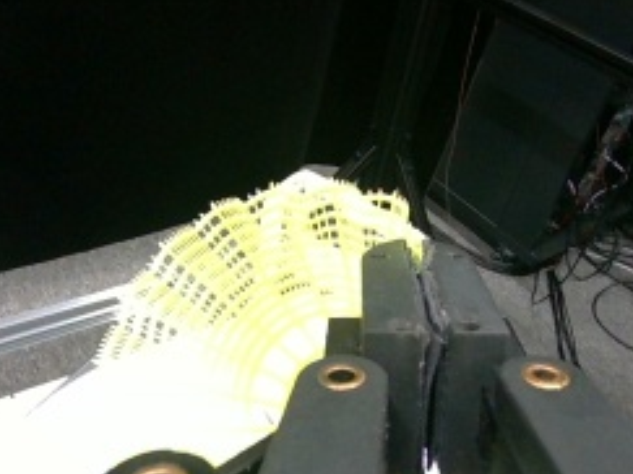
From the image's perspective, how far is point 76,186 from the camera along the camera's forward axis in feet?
3.787

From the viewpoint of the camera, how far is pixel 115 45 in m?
1.040

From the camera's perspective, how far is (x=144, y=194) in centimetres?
126.6

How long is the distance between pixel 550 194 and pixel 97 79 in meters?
1.131

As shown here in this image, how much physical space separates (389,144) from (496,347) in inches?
55.32

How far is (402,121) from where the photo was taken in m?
1.410

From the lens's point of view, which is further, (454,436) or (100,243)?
(100,243)

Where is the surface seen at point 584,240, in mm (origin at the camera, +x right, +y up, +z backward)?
(858, -12, -1742)

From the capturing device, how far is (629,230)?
6.022ft

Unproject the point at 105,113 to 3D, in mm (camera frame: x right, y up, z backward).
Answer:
(-392, 231, -1102)

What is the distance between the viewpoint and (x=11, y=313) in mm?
1199

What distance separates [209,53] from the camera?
1.166 meters

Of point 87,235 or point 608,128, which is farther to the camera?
point 608,128

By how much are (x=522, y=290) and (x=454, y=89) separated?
0.613 m

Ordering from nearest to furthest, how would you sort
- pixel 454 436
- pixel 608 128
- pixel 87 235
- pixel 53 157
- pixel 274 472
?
1. pixel 274 472
2. pixel 454 436
3. pixel 53 157
4. pixel 87 235
5. pixel 608 128

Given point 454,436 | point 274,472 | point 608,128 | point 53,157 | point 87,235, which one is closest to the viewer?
point 274,472

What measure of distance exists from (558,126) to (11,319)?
1.325 metres

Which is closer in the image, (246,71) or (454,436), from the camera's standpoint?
(454,436)

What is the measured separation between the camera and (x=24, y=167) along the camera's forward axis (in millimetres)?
1070

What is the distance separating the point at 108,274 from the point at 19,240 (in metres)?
0.208

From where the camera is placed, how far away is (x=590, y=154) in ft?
5.357

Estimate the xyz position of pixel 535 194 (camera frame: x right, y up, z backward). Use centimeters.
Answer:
(60.9, 12.0, -153.0)

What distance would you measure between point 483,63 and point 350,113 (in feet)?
1.213
